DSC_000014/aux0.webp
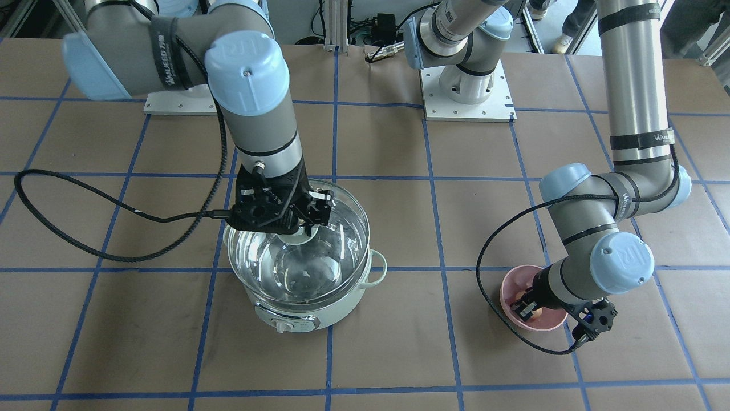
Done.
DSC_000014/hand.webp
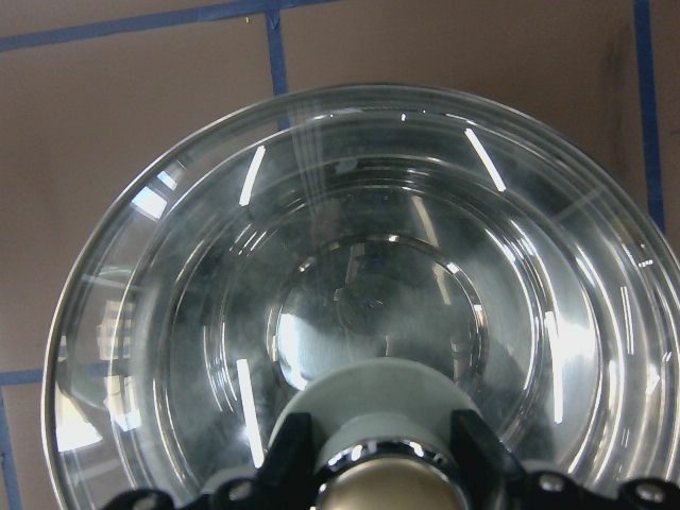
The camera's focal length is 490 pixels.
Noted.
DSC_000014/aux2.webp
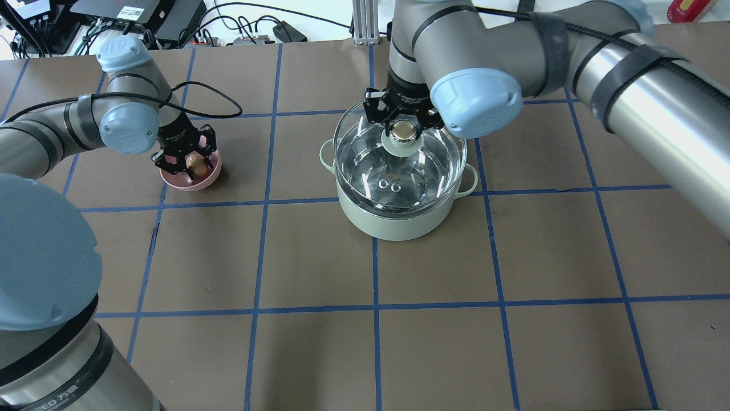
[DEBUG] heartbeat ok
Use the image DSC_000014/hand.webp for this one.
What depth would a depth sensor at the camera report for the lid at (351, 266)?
Approximately 269 millimetres.

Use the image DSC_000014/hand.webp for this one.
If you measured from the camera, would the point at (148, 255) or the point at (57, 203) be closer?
The point at (148, 255).

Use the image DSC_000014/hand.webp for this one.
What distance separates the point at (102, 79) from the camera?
Approximately 340 millimetres.

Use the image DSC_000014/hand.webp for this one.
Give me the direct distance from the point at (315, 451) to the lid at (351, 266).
Approximately 139 millimetres.

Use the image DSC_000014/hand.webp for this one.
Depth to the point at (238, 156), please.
Approximately 202 millimetres.

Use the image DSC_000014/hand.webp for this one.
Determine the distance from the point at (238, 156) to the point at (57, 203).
Approximately 218 millimetres.

